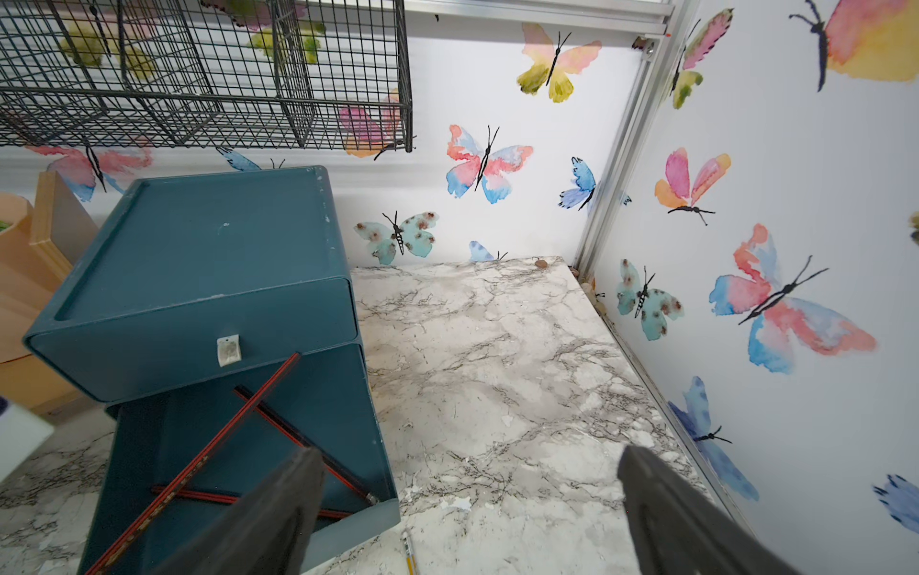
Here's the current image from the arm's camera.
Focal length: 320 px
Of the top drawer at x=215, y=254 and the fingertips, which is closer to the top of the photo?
The top drawer at x=215, y=254
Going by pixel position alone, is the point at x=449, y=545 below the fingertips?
Yes
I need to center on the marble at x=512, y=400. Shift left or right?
Right
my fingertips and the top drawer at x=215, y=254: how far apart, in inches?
10.5 in
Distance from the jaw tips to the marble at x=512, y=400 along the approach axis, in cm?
26.5 cm
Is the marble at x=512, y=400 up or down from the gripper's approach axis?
Down
